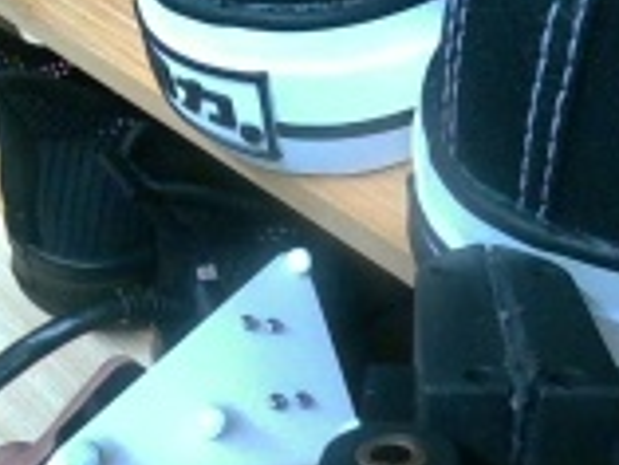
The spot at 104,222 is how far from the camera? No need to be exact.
33 centimeters

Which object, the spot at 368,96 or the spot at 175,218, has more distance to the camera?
the spot at 175,218

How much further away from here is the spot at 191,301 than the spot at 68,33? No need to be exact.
3 centimeters

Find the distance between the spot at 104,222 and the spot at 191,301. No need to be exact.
11 centimeters

